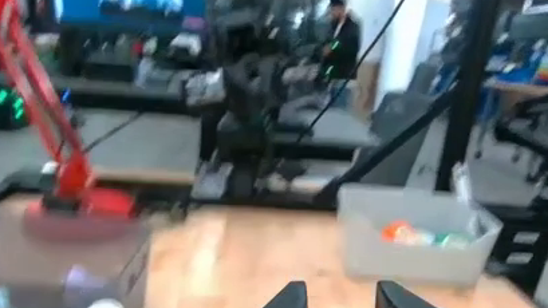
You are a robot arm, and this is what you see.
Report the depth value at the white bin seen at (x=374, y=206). 65.6 centimetres, roughly.
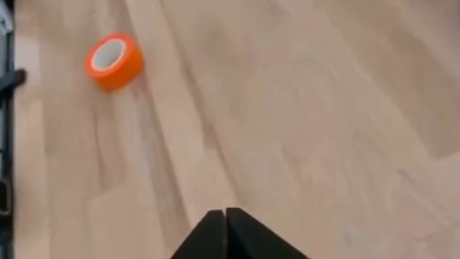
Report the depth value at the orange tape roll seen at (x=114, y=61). 44.2 centimetres, roughly.
